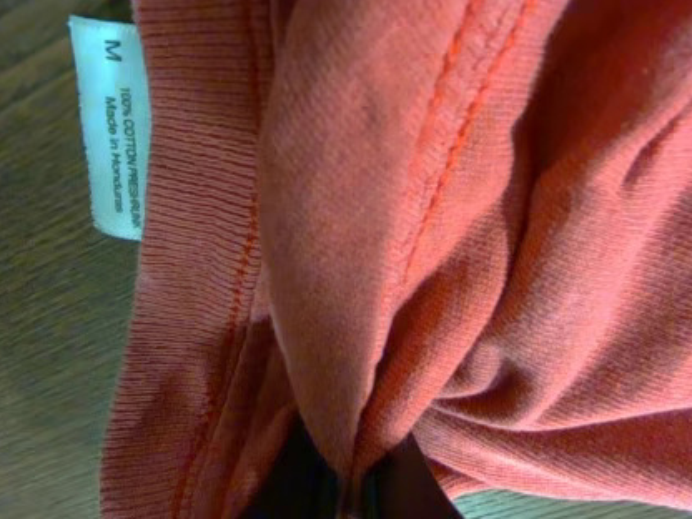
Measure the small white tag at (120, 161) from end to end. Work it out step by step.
Real size ≈ 3.4 cm
Opposite edges: (104, 21), (130, 238)
Apparent size = √((130 − 104)² + (238 − 21)²) = 219 px
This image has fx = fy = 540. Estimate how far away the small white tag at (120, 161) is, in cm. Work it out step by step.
Distance from the camera = focal length × real size ÷ apparent size = 540 × 3.4 ÷ 219 = 8.4 cm
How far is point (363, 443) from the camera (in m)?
0.07
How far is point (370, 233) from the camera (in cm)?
7.5
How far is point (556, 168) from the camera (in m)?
0.08
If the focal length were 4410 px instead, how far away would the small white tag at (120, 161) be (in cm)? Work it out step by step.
Distance from the camera = focal length × real size ÷ apparent size = 4410 × 3.4 ÷ 219 = 68.5 cm
